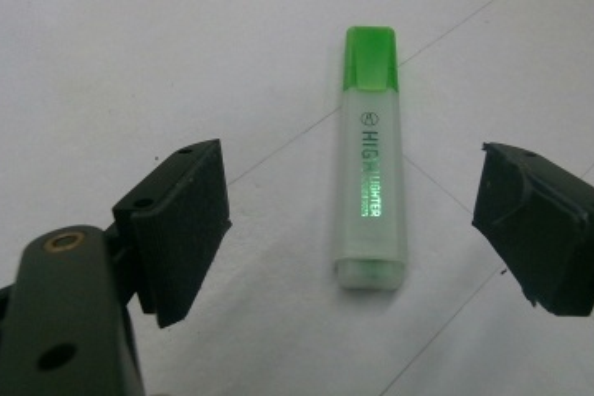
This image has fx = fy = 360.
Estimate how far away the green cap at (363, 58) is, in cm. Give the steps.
Real span ≈ 2.2 cm
Edges: (345, 58), (395, 58)
Apparent span = 395 − 345 = 50 px
Depth = focal length × real span / apparent span = 360 × 2.2 / 50 = 15.8 cm
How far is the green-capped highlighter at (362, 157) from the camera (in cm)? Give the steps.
Real span ≈ 2.3 cm
Edges: (340, 156), (401, 159)
Apparent span = √((401 − 340)² + (159 − 156)²) = 61 px
Depth = focal length × real span / apparent span = 360 × 2.3 / 61 = 13.6 cm
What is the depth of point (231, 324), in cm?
12.0
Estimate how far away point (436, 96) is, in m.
0.166
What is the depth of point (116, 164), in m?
0.150
